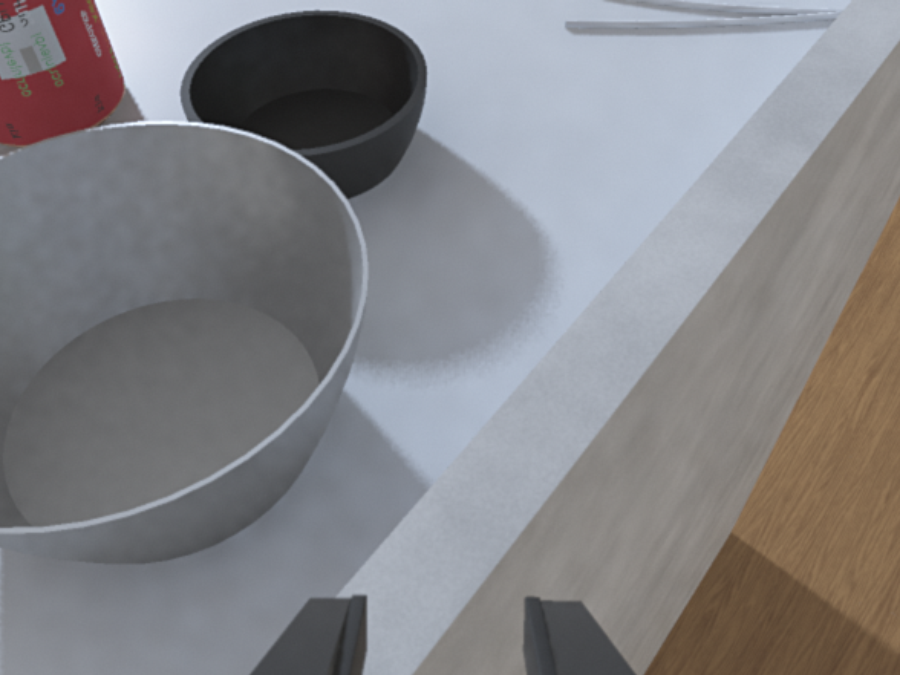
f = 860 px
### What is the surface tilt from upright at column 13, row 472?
89 deg.

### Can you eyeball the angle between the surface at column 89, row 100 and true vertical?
0 deg.

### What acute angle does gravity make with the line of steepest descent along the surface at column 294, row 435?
12 deg.

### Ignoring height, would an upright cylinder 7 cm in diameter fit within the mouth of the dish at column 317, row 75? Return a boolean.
True

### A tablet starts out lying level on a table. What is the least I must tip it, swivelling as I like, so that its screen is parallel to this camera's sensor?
39 deg.

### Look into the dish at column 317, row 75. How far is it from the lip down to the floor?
3 cm.

